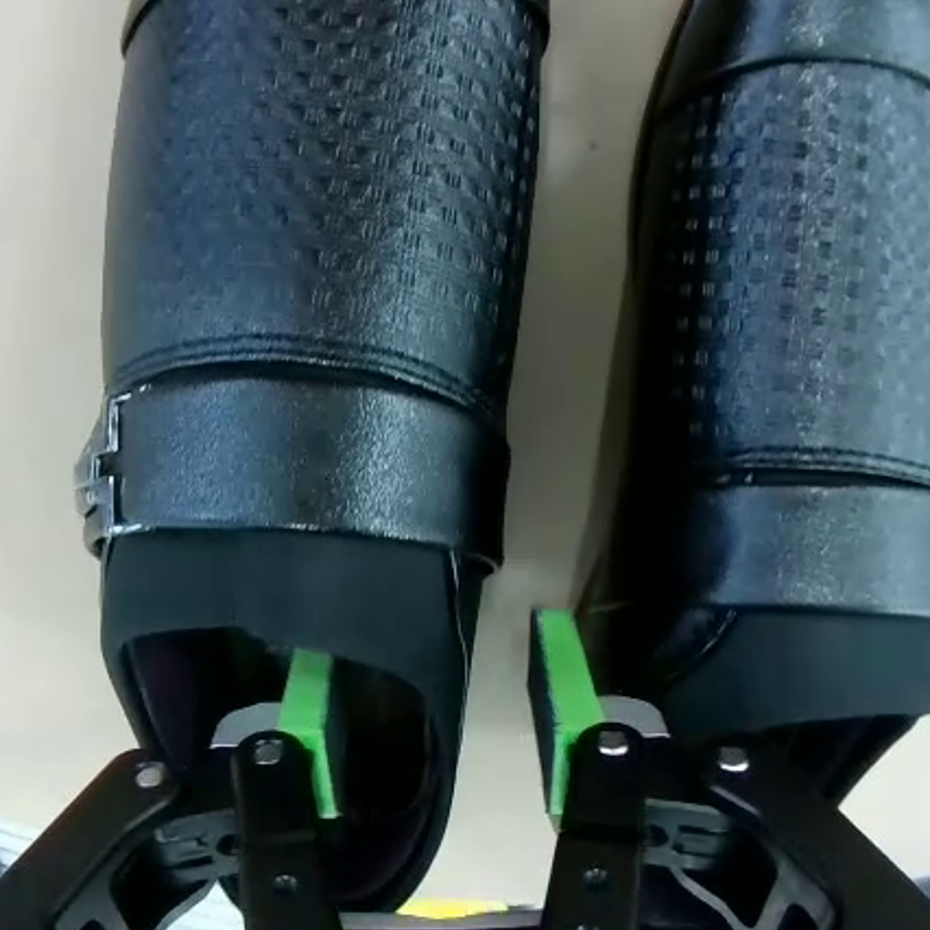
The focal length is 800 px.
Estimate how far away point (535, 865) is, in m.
0.293
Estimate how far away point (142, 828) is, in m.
0.086
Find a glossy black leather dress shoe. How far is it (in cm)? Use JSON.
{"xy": [326, 171], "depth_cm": 11.6}
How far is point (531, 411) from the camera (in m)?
0.202
